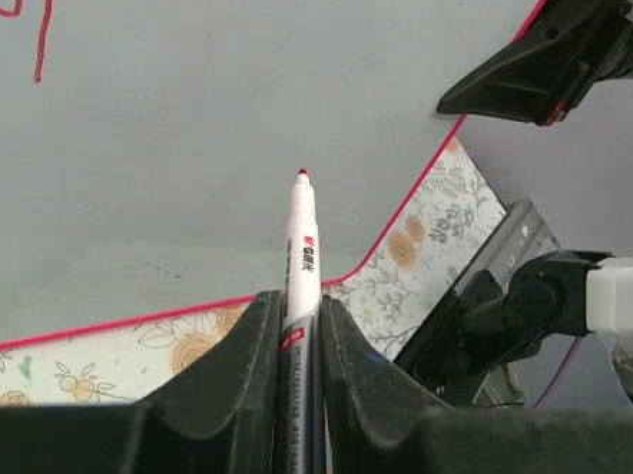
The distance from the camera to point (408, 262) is 56.6 cm.
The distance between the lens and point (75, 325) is 32.6 cm.
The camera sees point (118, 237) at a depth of 29.5 cm.
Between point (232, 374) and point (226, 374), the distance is 0.1 cm.
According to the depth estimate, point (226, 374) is 9.0 cm from the camera.
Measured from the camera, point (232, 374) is 9.0 cm away.
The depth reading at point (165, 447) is 3.9 cm.
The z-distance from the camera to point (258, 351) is 10.1 cm.
